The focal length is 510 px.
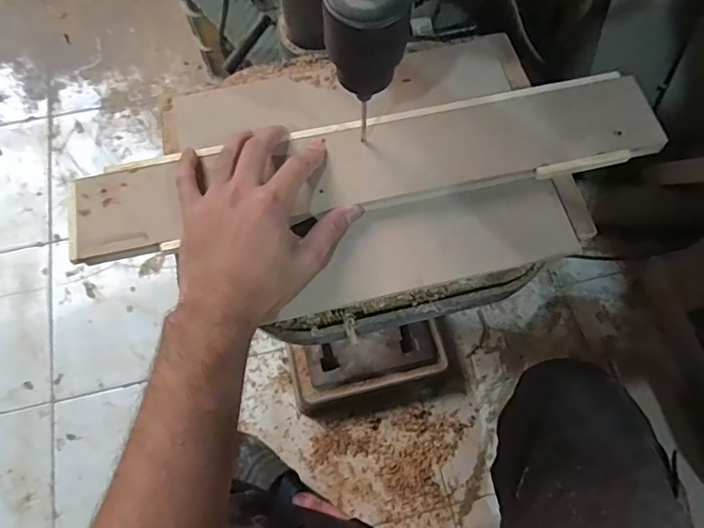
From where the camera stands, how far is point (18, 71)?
114.0cm

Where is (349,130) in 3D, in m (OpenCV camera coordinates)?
(-0.002, -0.105, 0.402)

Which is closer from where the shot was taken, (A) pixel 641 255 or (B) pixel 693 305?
(B) pixel 693 305

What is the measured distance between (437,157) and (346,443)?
1.909 ft

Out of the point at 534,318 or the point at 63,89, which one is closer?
the point at 534,318

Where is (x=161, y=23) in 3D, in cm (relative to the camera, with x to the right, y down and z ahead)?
(-44.1, -55.6, 118.2)

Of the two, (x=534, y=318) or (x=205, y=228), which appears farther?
(x=534, y=318)

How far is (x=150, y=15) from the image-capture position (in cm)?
119.3

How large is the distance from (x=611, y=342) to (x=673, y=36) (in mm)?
540

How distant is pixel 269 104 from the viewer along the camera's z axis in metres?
0.428

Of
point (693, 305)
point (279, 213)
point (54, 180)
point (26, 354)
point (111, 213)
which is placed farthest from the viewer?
point (54, 180)

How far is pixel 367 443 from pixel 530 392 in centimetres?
34.0

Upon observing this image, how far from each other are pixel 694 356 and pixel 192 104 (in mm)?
814

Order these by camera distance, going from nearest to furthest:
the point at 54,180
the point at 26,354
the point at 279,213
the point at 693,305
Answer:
1. the point at 279,213
2. the point at 693,305
3. the point at 26,354
4. the point at 54,180

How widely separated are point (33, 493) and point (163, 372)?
71.6cm

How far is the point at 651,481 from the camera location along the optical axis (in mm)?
472

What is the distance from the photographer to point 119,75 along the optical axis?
1.131 metres

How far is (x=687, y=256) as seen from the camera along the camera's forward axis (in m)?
0.768

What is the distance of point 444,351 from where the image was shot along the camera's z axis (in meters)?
0.844

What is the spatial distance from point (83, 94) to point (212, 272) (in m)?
0.998

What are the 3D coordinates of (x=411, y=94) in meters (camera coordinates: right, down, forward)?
(0.050, -0.144, 0.432)

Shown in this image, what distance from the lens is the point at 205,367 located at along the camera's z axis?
0.969ft

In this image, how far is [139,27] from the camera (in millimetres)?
1188
